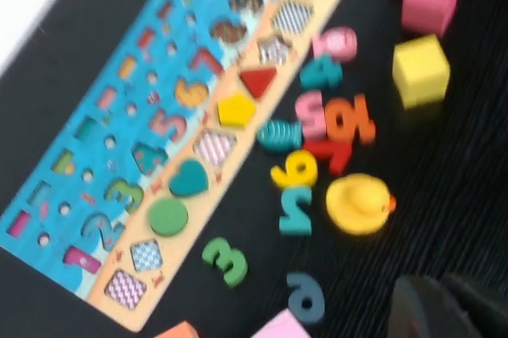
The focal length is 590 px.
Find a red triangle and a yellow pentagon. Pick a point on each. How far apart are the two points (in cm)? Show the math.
Red triangle: at (257, 78), depth ≈ 56.9 cm
Yellow pentagon: at (235, 109), depth ≈ 55.9 cm
Offset across the image ≈ 3.8 cm
Depth offset = 56.9 - 55.9 = 1.0 cm
Straight-line distance = √(offset across the image² + depth offset²) = √(3.8² + 1.0²) = 3.9 cm
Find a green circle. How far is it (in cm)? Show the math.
Pixel: (167, 217)
Opposite edges: (153, 230), (181, 203)
Span in pixels = √((181 - 153)² + (230 - 203)²) = 39 px
Physical span ≈ 3.4 cm
Depth = focal length × physical span / span in pixels = 590 × 3.4 / 39 = 51.4 cm
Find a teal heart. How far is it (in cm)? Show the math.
Pixel: (190, 183)
Opposite edges: (169, 188), (205, 170)
Span in pixels = √((205 - 169)² + (188 - 170)²) = 40 px
Physical span ≈ 3.6 cm
Depth = focal length × physical span / span in pixels = 590 × 3.6 / 40 = 53.1 cm
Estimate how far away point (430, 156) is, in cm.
50.0
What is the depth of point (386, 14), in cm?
57.2
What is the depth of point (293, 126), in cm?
53.3
